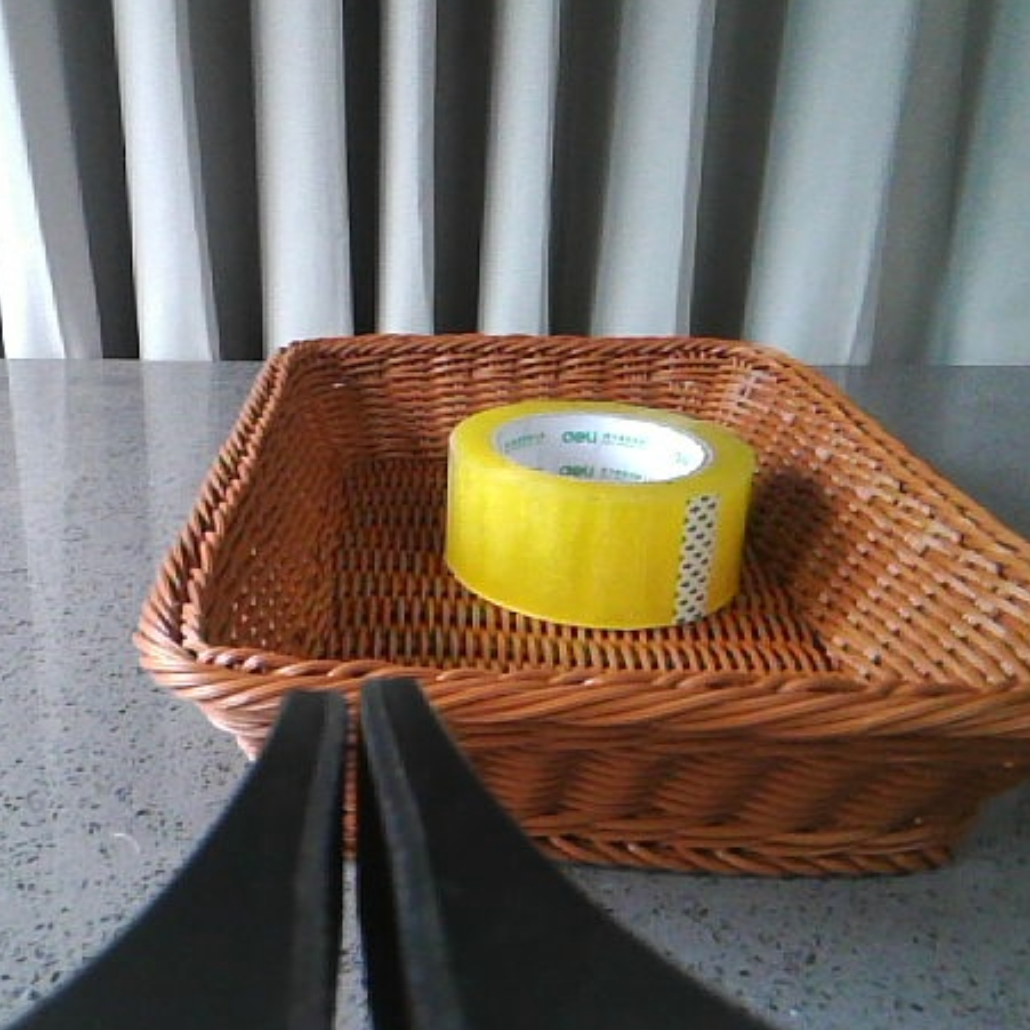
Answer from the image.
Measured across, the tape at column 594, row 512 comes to 10.4cm.
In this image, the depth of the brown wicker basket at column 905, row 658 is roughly 33.8cm.
